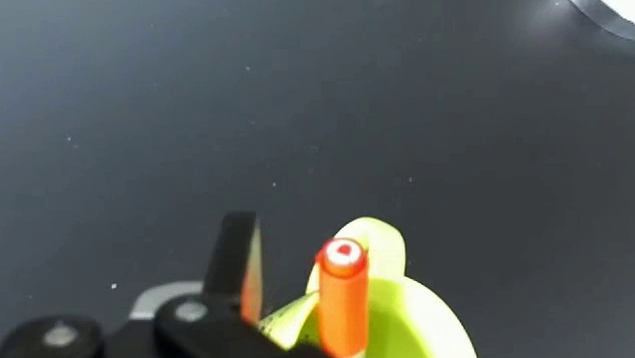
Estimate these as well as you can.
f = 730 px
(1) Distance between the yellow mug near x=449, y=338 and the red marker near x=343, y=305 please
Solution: around 2.4 inches
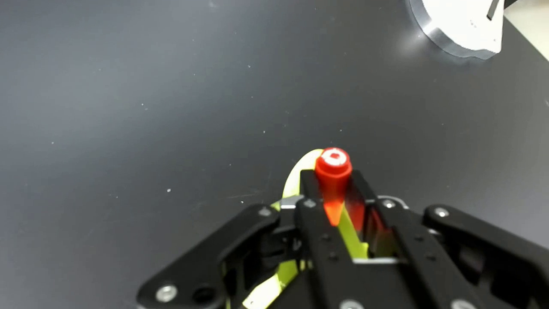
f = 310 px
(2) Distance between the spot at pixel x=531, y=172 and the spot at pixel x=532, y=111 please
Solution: around 4.6 inches
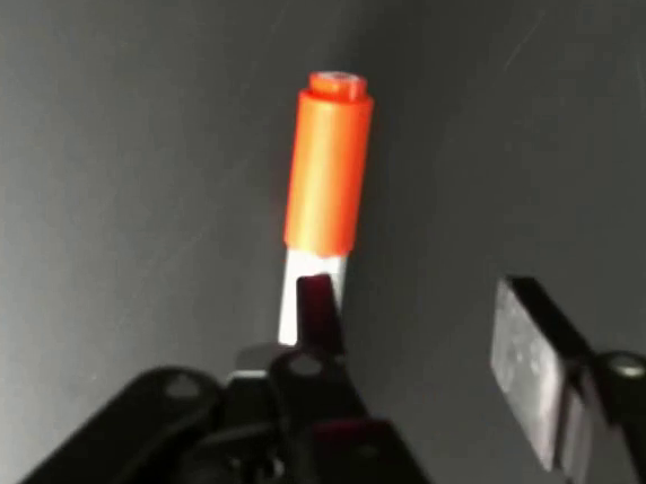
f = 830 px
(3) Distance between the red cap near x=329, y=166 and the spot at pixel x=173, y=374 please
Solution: around 4.5 inches
